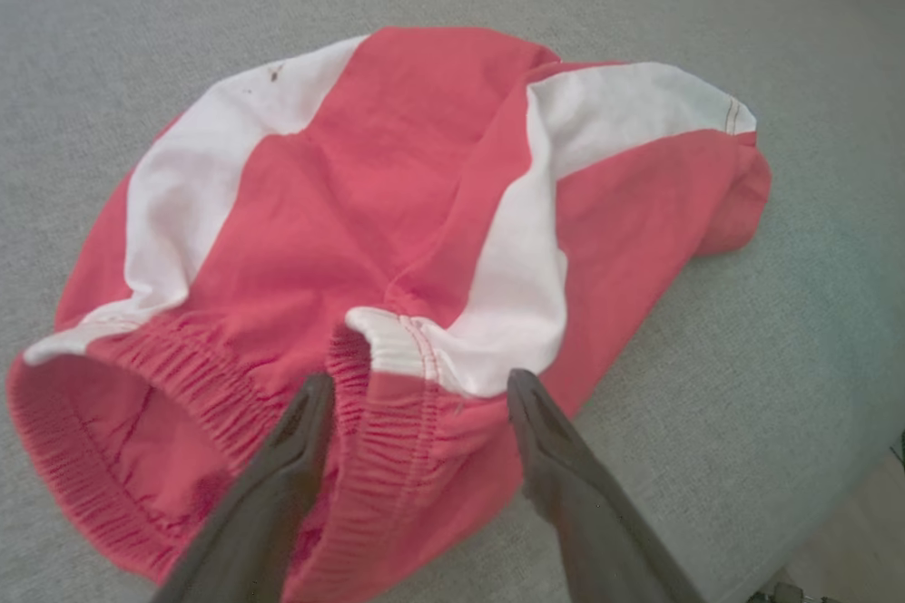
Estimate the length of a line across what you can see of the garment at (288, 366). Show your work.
Real size ~ 21.1 cm
Endpoints: (111, 559), (568, 63)
Apparent size = sqrt((568 - 111)**2 + (559 - 63)**2) = 674 px
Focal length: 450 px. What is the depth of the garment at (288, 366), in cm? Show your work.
Distance = focal length * real size / apparent size = 450 * 21.1 / 674 = 14.1 cm
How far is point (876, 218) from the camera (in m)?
0.26
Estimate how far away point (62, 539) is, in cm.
12.9
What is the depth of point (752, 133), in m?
0.23
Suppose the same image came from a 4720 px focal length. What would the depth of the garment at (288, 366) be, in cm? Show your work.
Distance = focal length * real size / apparent size = 4720 * 21.1 / 674 = 147.8 cm
